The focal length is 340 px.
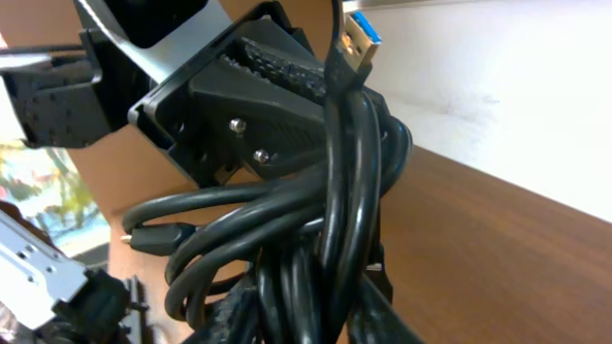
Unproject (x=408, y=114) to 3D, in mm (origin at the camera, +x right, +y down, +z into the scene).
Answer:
(285, -160, 928)

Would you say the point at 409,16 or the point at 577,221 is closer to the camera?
the point at 577,221

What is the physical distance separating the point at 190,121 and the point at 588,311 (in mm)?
547

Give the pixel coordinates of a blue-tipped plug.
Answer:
(359,34)

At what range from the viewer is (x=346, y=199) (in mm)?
85

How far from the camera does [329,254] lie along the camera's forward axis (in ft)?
0.27

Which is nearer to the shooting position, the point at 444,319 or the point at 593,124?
the point at 444,319

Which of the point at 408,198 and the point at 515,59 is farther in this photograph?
the point at 408,198

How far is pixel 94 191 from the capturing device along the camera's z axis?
88.1 cm

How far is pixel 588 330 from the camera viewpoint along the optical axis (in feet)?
1.35

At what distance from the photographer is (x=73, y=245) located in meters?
2.21

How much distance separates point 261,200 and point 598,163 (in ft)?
2.20

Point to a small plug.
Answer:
[152,235]

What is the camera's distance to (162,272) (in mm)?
651

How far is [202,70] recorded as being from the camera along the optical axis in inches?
5.84

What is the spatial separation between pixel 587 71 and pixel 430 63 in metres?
0.33

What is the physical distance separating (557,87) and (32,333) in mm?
819

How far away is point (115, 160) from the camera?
87.9 cm

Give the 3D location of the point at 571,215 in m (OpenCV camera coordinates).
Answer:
(0.476, 0.079, 0.591)
